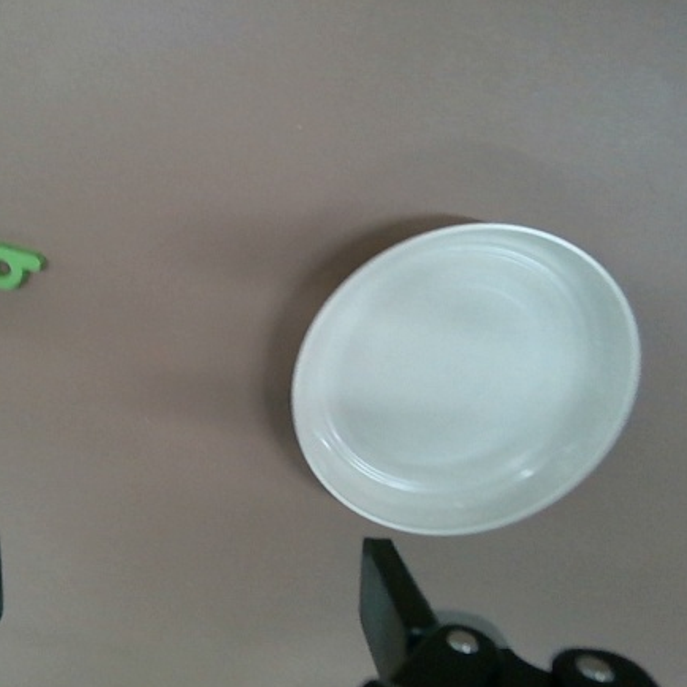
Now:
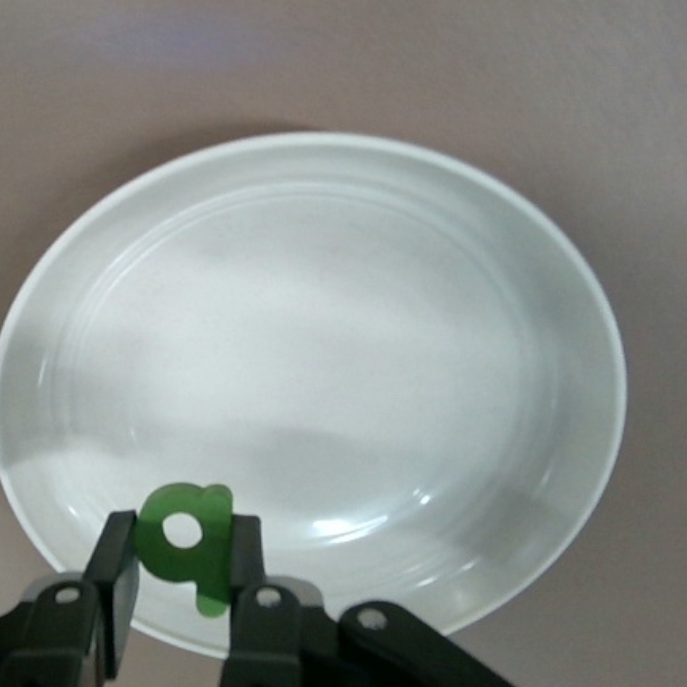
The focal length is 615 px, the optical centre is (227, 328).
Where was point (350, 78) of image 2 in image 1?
[486, 192]
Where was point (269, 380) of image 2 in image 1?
[438, 355]
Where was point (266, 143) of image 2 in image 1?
[456, 228]
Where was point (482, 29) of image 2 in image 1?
[552, 166]
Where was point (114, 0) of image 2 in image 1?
[369, 159]
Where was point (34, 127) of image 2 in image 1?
[319, 222]
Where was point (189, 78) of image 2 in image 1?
[404, 195]
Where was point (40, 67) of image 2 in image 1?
[327, 192]
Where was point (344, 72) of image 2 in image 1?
[483, 189]
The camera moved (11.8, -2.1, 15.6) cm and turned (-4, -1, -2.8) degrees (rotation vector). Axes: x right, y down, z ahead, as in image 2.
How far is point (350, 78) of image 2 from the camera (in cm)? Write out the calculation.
Same point in image 1: (486, 192)
Lens distortion: small
Without the rotation = (486, 192) rotated by (4, 1, 2.8) degrees = (511, 158)
Shift in x = 511 − 350 = 161 px
Pixels from centre = 511 − 227 = 284 px
Depth = (focal length × move right − pixels from centre × move ahead) / shift = (615 × 11.8 − 284 × 15.6) / 161 = (7257 − 4430.4) / 161 = 2826.6 / 161 = 17.6 cm
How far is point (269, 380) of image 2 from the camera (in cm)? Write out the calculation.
Same point in image 1: (438, 355)
Lens distortion: small
Without the rotation = (438, 355) rotated by (4, 1, 2.8) degrees = (449, 323)
Shift in x = 449 − 269 = 180 px
Pixels from centre = 449 − 227 = 222 px
Depth = (focal length × move right − pixels from centre × move ahead) / shift = (615 × 11.8 − 222 × 15.6) / 180 = (7257 − 3463.2) / 180 = 3793.8 / 180 = 21.1 cm
